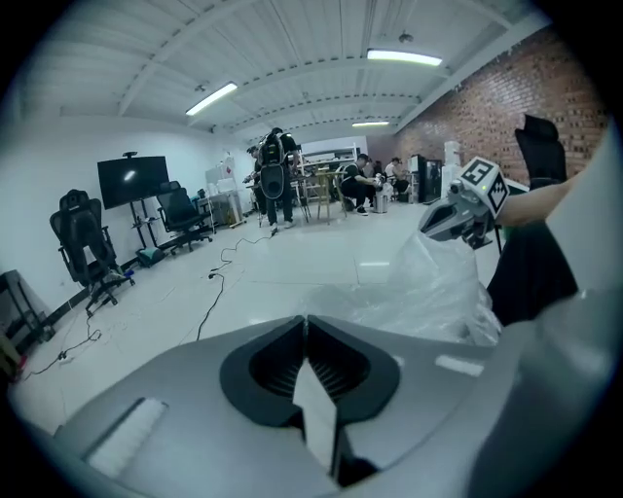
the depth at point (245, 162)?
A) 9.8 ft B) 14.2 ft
B
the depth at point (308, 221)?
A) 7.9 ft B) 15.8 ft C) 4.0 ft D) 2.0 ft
A
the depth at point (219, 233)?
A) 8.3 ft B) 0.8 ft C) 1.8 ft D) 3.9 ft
A
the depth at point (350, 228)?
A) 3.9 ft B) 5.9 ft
B
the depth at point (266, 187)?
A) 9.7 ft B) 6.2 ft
B
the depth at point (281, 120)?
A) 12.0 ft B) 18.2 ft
A
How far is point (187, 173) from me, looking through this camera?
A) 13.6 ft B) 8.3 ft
B
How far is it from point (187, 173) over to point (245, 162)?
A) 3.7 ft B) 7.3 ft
B
